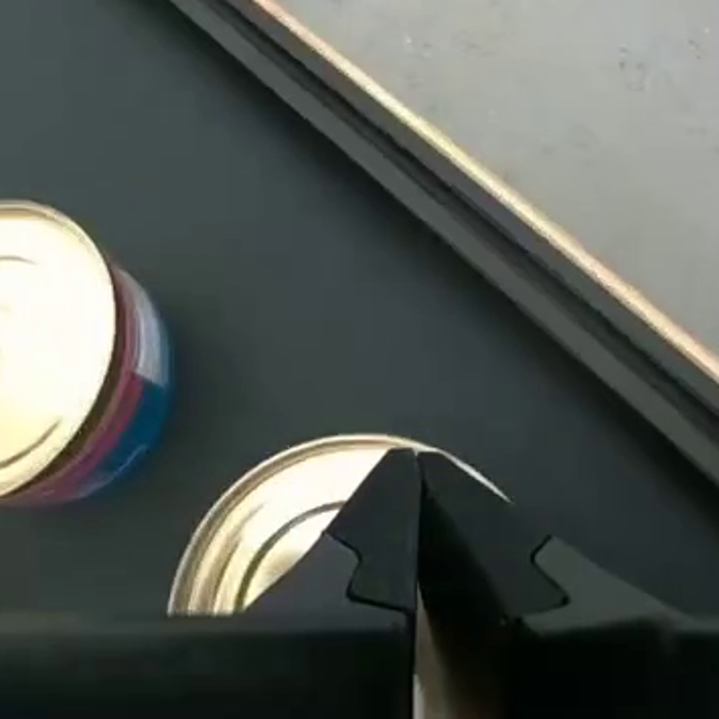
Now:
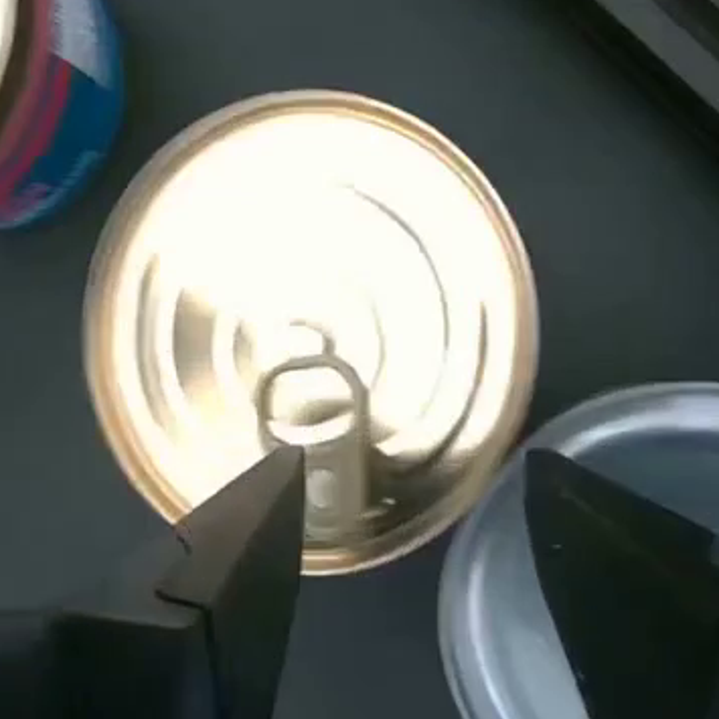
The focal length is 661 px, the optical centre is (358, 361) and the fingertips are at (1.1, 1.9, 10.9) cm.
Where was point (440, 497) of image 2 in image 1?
out of view
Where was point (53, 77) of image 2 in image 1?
[131, 389]
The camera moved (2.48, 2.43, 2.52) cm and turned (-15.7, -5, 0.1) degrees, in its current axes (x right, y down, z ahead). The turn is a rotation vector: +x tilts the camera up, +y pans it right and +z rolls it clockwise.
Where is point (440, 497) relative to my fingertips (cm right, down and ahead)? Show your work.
Same point in image 1: out of view, so can't triangulate
Depth by eye ≈ 11.1 cm
Right of the camera = (x - centre x) × depth / focal length = (440 - 358) × 11.1 / 661 = 1.4 cm
Down from the camera = (y - centre y) × depth / focal length = (497 - 361) × 11.1 / 661 = 2.3 cm
Offset = (right, down, depth) - fingertips = (1.4, 2.3, 11.1) - (1.1, 1.9, 10.9) = (0.3, 0.4, 0.2) cm
Between the fingers? yes
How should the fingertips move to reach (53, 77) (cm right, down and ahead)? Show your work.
Same point in image 1: (131, 389)
Lens distortion: small
With the camera's turn undone = (131, 389) rotated by (15.7, 5, -0.1) degrees = (189, 207)
Disparity in x = 189 - 53 = 136 px
Pixels from centre = 189 - 358 = -169 px
Depth = (focal length × move right - pixels from centre × move ahead) / disparity = (661 × 2.48 - (-169) × 2.52) / 136 = (1639.28 - (-425.88)) / 136 = 2065.16 / 136 = 15.2 cm
Right of the camera = (x - centre x) × depth / focal length = (53 - 358) × 15.2 / 661 = -7.0 cm
Down from the camera = (y - centre y) × depth / focal length = (77 - 361) × 15.2 / 661 = -6.5 cm
Offset = (right, down, depth) - fingertips = (-7.0, -6.5, 15.2) - (1.1, 1.9, 10.9) = (-8.1, -8.4, 4.3) cm
Between the fingers? no
